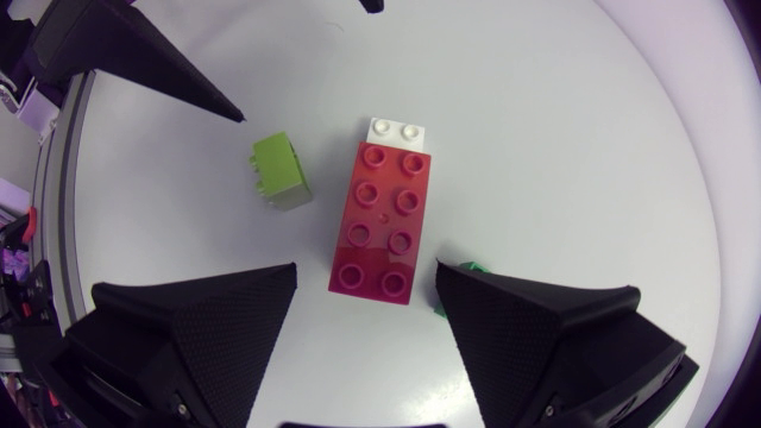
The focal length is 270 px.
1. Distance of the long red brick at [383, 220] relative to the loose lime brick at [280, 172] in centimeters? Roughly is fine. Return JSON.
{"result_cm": 6}
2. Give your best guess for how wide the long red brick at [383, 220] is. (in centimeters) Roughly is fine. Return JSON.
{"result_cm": 3}
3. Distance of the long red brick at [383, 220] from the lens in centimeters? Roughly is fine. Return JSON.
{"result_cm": 11}
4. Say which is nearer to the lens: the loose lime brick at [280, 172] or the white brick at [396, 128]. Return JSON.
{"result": "loose lime brick"}
